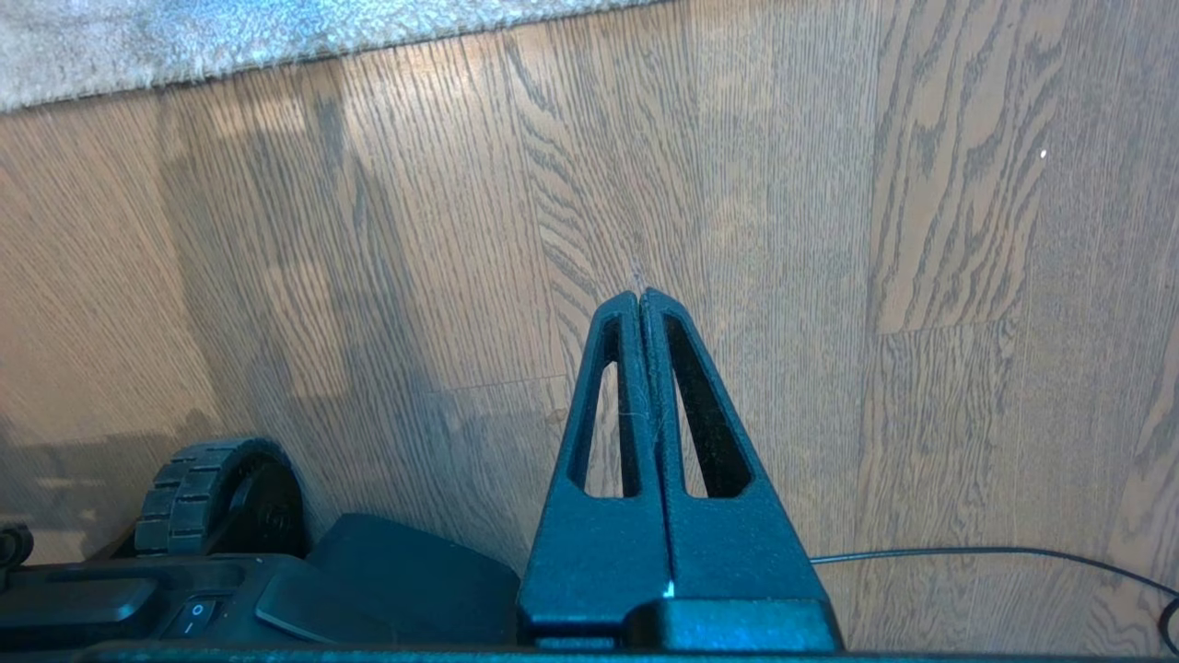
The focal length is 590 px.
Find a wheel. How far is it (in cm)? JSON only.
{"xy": [227, 484], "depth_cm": 45.5}
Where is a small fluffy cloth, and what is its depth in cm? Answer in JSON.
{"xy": [84, 47], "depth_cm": 38.6}
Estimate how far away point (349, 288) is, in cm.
47.8
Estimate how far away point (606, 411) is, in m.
0.520
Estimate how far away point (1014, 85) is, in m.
0.406
